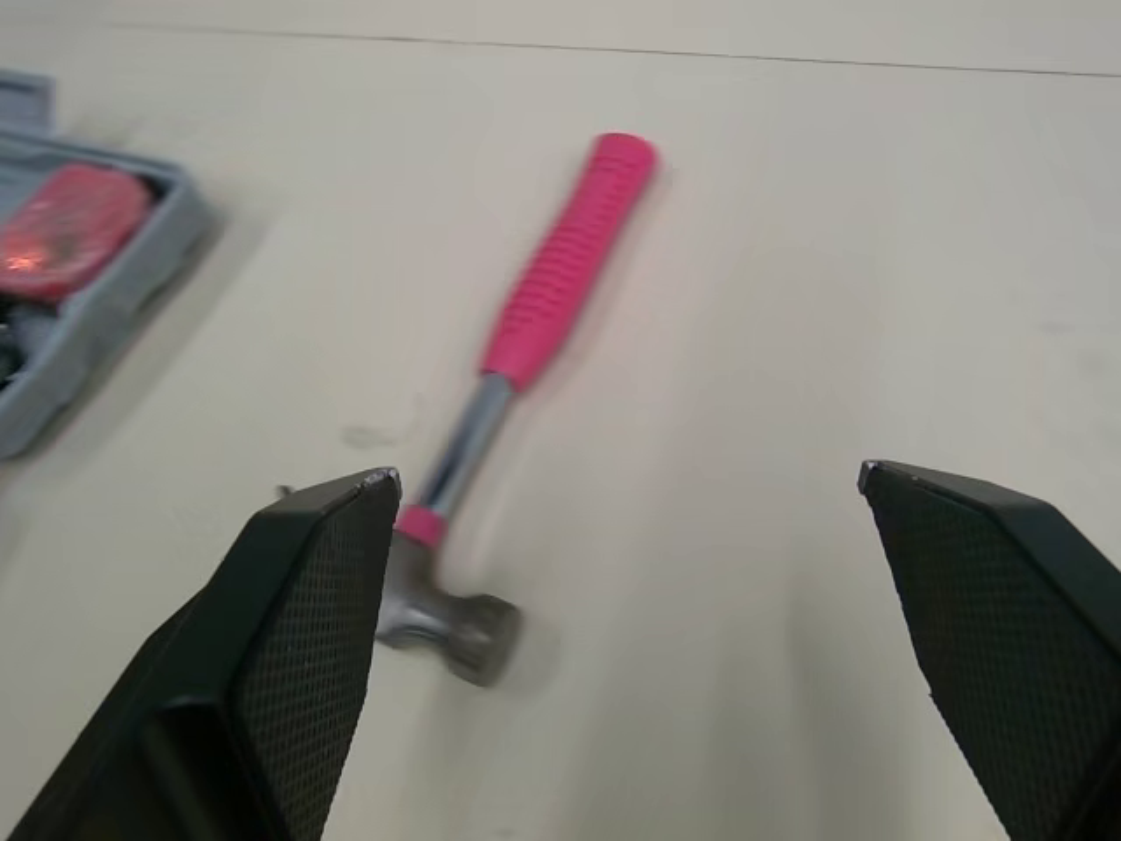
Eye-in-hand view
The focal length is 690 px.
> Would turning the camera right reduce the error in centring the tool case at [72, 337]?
no
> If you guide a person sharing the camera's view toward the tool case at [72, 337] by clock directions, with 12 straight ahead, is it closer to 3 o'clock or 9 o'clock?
9 o'clock
